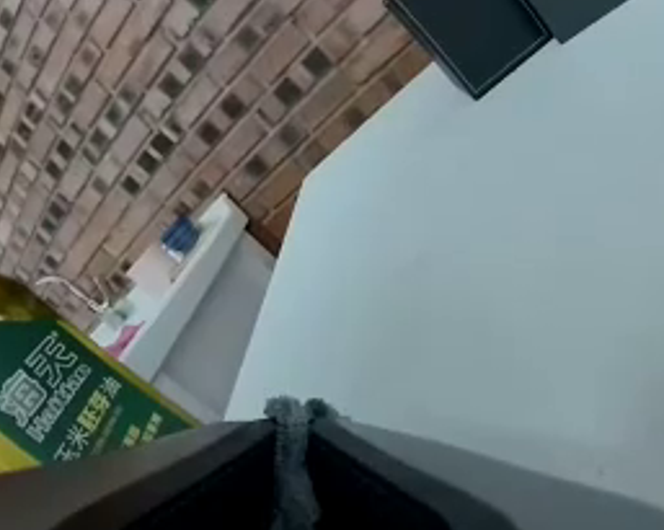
Q1. I need to know: is the spot at [634, 125] over 7.1 centimetres from the camera? Answer yes or no.
A1. yes

Q2. Work out how far the spot at [156, 358] is from the camera's viewpoint. No need to be exact. Write numbers in words.
A2. forty-seven centimetres

Q3. What's the distance from my viewpoint to the thin grey cloth at [298, 526]? No need to be exact. Write numbers in words.
A3. ten centimetres

Q4. I wonder if the spot at [269, 73] is further away from the camera than the spot at [497, 298]. Answer yes or no.
A4. yes

Q5. Tell me how far into the scene the spot at [187, 73] sits, measured from the camera. No need to be exact. Write numbers in words.
A5. sixty-four centimetres

Q6. Depth estimate for the spot at [567, 221], please. No need to be exact. Write numbers in words.
A6. fifteen centimetres

